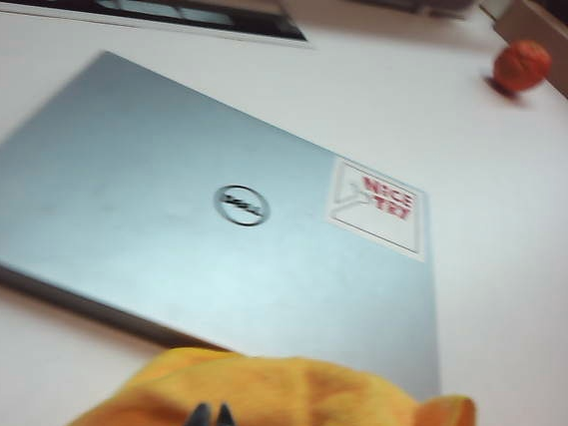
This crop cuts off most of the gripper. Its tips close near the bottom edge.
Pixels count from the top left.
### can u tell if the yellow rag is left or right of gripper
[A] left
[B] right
B

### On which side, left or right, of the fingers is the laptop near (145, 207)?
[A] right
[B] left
B

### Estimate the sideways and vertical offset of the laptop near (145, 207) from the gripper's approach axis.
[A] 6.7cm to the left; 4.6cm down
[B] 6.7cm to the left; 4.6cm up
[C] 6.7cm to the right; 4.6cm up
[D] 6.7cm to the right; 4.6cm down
A

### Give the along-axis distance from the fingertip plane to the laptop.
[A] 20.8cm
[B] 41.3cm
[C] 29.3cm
A

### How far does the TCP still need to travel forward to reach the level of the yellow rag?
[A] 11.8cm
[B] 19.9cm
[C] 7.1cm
C

